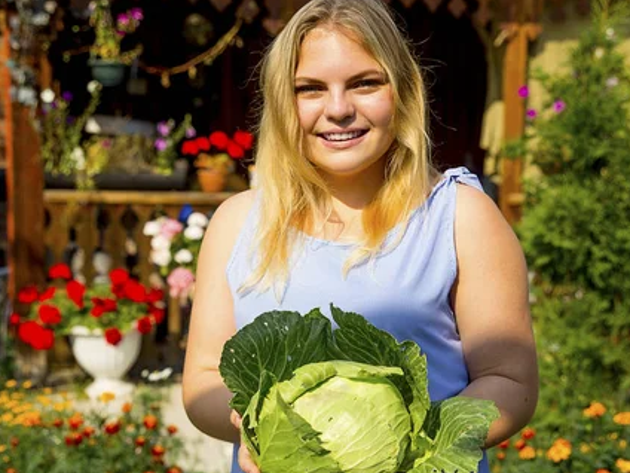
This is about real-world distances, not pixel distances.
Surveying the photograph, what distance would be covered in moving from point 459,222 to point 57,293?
491 cm

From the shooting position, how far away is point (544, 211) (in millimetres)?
5132

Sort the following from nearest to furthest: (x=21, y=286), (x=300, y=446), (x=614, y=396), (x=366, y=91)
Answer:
(x=300, y=446) → (x=366, y=91) → (x=614, y=396) → (x=21, y=286)

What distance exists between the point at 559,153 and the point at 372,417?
166 inches

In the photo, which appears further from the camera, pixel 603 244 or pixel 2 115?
pixel 2 115

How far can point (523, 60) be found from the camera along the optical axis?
22.5 ft

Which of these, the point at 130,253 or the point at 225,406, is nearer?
the point at 225,406

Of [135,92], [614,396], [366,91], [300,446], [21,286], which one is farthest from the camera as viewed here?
[135,92]

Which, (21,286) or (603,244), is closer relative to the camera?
(603,244)

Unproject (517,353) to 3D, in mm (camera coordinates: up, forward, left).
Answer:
(-209, 1661, -363)

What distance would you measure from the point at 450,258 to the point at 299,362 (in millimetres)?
343

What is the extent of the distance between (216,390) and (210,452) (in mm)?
3372

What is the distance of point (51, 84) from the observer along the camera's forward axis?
6639 millimetres

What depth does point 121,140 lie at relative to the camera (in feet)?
22.8

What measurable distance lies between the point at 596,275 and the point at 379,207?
3612 mm

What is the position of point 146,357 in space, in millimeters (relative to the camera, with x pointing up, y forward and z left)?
(-905, 6959, 1261)

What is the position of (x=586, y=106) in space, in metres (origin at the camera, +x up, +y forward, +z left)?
(0.73, 5.19, -1.51)

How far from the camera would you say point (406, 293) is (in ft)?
5.44

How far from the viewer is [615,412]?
13.4ft

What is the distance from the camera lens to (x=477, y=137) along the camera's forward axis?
9567mm

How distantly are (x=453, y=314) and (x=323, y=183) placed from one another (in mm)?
353

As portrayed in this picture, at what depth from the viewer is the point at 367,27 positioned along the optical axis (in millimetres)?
1670

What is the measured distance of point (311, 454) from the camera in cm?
144
